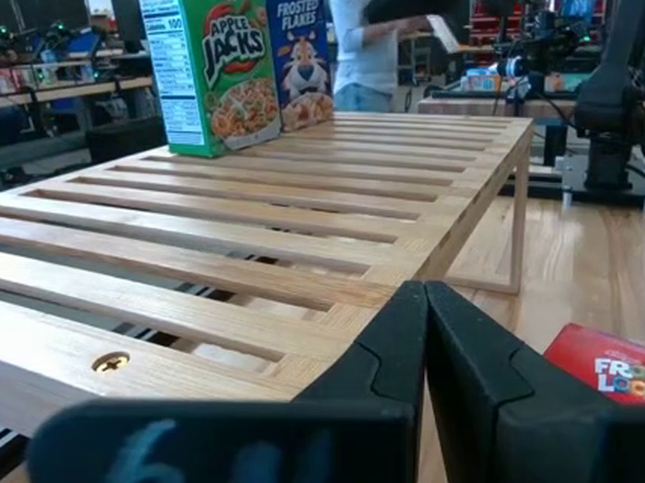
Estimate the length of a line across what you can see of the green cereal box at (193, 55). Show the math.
Real span ≈ 7.9 cm
Opposite edges: (153, 60), (268, 46)
Span in the image = √((268 − 153)² + (60 − 46)²) = 116 px
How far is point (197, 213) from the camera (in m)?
0.226
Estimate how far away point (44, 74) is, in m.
2.655
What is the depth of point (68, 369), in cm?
11.5
